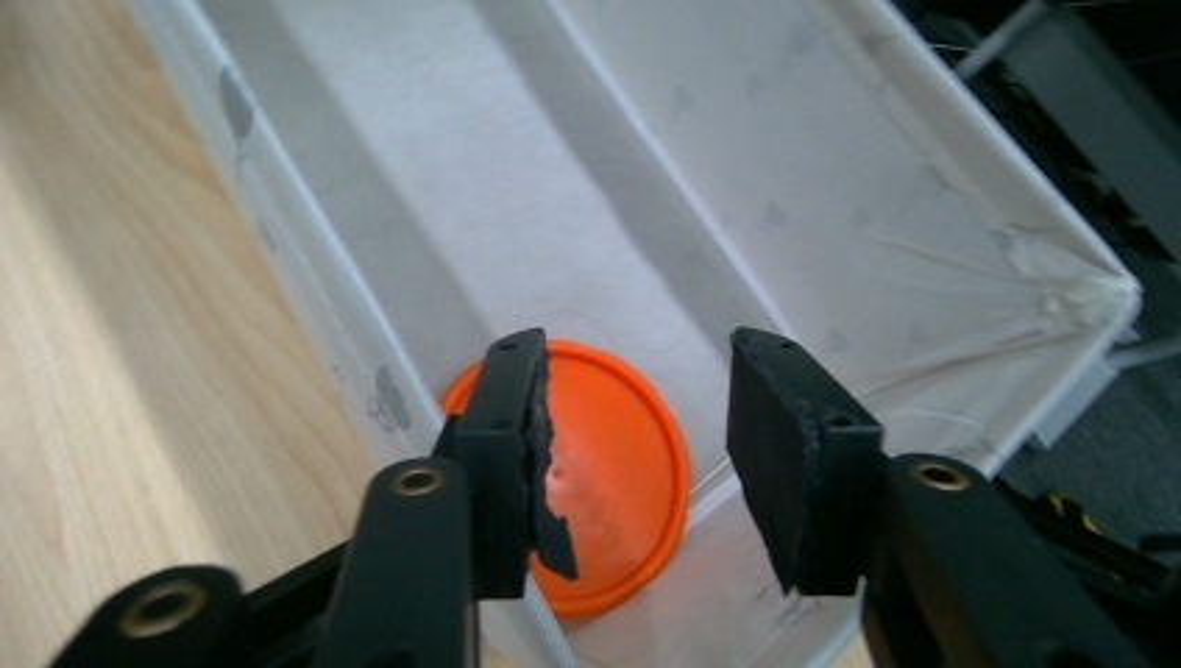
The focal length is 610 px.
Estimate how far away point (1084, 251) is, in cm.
26.1
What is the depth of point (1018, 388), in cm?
23.9
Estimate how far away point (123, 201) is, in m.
0.333
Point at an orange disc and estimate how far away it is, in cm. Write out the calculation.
Position in the image: (614, 482)
Edges: (605, 610), (621, 363)
Size in the image = √((621 − 605)² + (610 − 363)²) = 248 px
True size ≈ 13.3 cm
Distance from the camera = focal length × true size ÷ size in the image = 610 × 13.3 ÷ 248 = 32.7 cm
